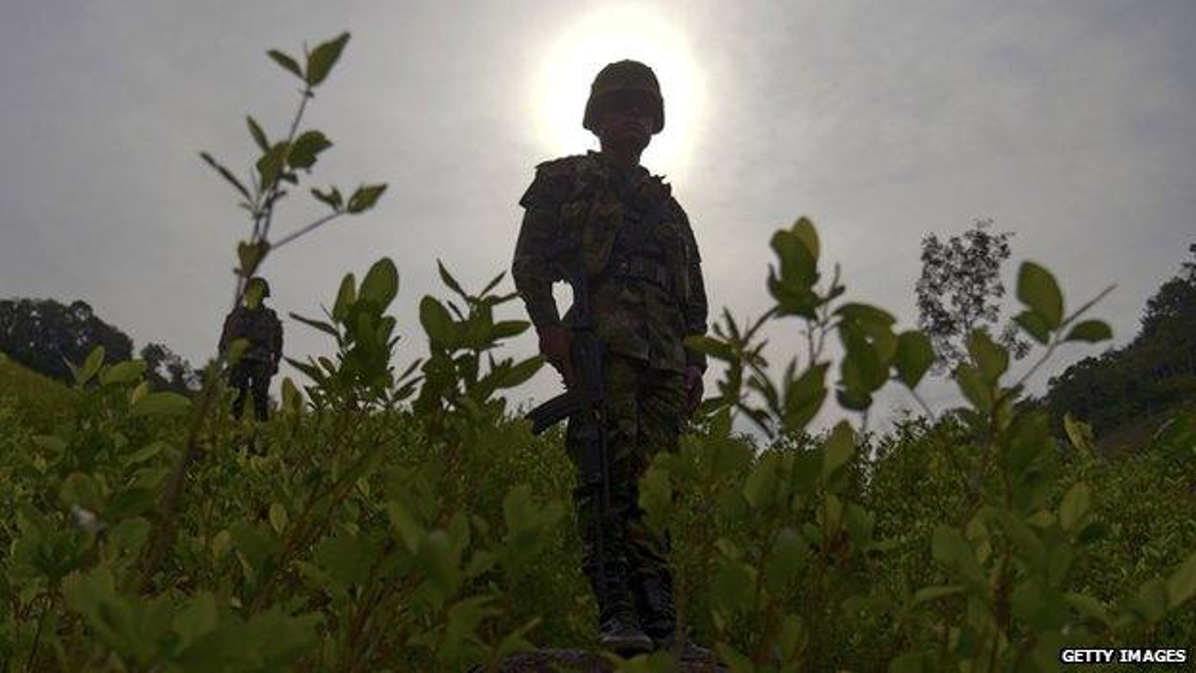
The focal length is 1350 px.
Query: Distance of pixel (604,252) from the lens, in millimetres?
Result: 4075 mm
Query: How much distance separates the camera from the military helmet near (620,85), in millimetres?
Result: 4191 mm
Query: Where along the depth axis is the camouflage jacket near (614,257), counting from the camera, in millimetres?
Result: 4114 mm
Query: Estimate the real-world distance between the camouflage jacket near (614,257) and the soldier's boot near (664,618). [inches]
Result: 42.7 in
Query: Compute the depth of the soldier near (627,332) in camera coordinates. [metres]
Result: 3.971 m
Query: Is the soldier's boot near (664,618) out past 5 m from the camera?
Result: No
